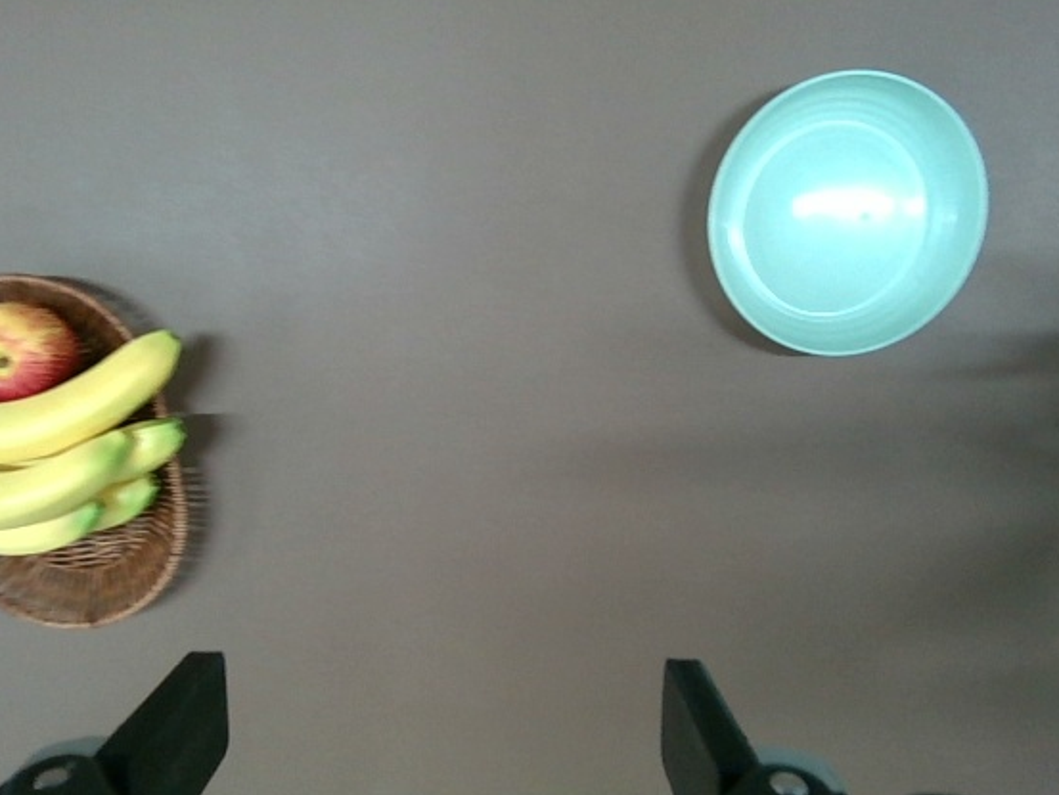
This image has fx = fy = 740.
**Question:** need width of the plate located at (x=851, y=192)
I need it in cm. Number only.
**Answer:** 19.7

